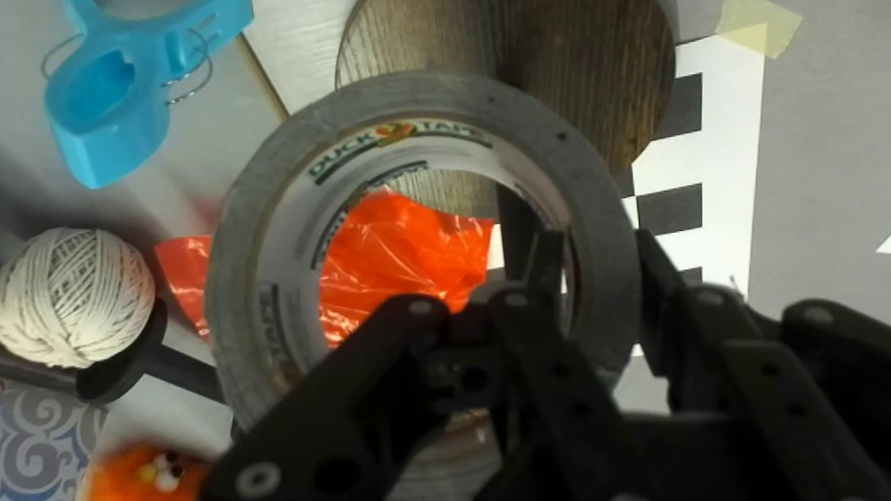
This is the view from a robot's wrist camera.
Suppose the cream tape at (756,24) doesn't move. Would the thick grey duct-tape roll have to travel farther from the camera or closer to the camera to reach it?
farther
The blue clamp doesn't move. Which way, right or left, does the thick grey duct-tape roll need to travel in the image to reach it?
left
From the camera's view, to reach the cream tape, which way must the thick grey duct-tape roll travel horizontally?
right
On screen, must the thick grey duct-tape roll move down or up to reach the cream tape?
up
